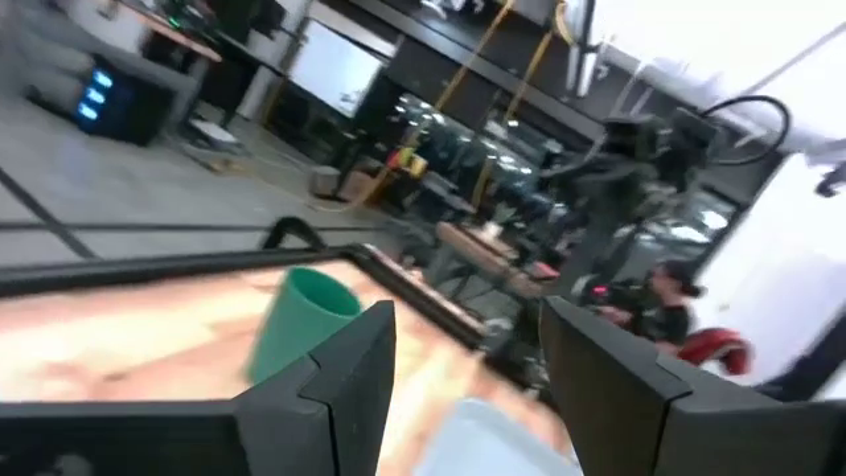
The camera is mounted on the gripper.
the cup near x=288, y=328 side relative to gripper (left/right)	left
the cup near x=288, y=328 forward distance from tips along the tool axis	21.7 cm
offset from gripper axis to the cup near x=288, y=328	12.8 cm to the left, 13.6 cm down
